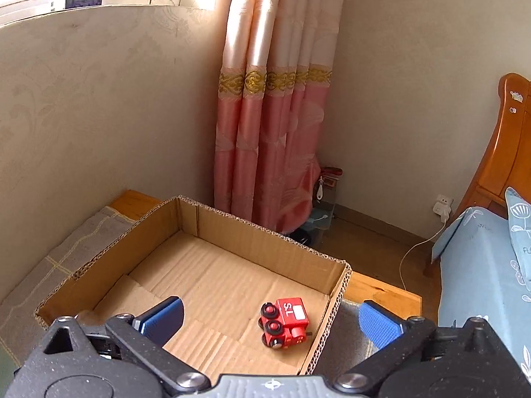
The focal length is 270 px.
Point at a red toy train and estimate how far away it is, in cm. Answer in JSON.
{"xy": [286, 325], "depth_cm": 27.3}
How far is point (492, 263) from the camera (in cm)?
64.0
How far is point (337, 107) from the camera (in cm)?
110.1
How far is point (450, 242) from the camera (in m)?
0.981
